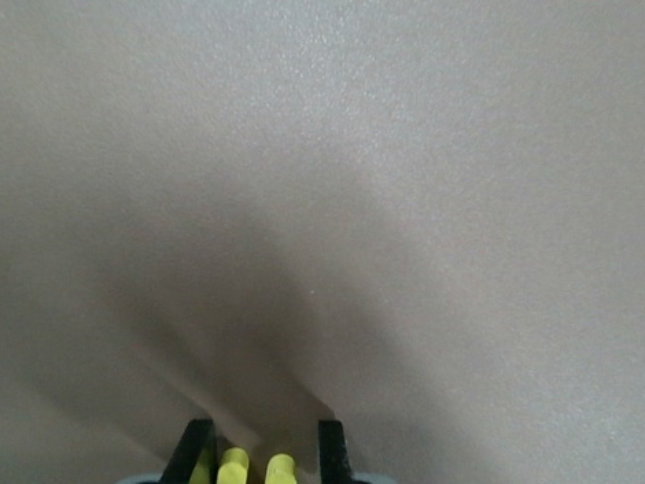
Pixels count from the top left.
Could you estimate how far the surface at <40, 3> is from the camera, in cm? 13
Where along the depth axis is the surface at <453, 243>, counting from the camera, in cm? 15
Is the surface at <343, 387> less than 30 centimetres from the camera? yes
Compute the depth of the surface at <63, 417> in camera coordinates. (in cm) 15
does the camera sit more than 9 centimetres from the surface at <540, 226> yes
Checking: how far is the surface at <343, 387> from the surface at <540, 226>, in cm? 7
Give the depth of the surface at <312, 115> relative to the camera. (in cm) 14
